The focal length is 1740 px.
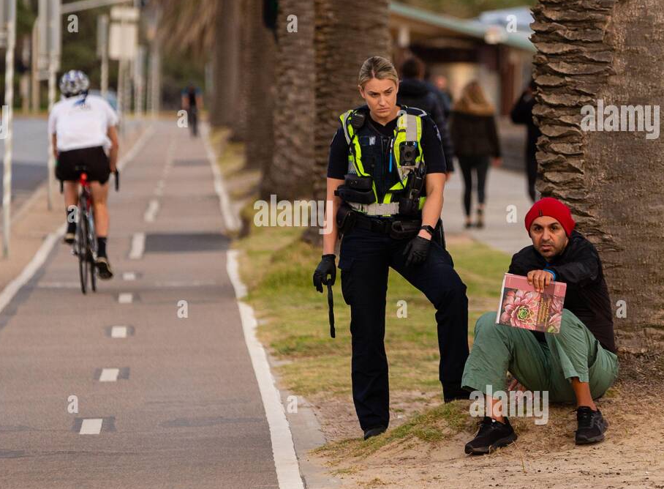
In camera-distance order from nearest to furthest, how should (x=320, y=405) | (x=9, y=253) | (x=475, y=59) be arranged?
(x=320, y=405) → (x=9, y=253) → (x=475, y=59)

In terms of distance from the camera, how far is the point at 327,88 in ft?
57.1

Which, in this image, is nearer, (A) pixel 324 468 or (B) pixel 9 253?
(A) pixel 324 468

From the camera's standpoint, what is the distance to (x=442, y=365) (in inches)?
344

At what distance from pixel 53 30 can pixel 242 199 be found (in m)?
4.17

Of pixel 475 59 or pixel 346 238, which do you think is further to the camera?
pixel 475 59

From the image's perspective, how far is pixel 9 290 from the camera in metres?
16.1

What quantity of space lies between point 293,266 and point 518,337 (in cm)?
850

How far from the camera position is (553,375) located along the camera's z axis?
26.8 feet

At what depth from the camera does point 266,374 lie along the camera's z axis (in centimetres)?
1141

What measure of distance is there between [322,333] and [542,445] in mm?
5111

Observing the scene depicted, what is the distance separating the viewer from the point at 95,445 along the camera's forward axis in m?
8.98

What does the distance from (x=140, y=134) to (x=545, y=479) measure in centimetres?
6126

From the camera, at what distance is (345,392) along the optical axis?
10.7 metres

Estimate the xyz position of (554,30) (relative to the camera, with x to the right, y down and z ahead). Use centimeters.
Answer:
(113, -109, 887)

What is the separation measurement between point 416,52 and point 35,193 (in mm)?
33714

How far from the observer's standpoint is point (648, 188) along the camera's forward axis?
29.0 ft

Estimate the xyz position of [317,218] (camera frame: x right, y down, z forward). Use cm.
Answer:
(-14, -26, 1747)

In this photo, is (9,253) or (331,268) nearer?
(331,268)

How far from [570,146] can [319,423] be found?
2.12 metres

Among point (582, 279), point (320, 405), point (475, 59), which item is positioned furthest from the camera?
point (475, 59)

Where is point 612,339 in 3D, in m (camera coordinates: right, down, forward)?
(1.34, 0.45, 8.34)

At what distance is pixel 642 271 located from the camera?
8.88 m
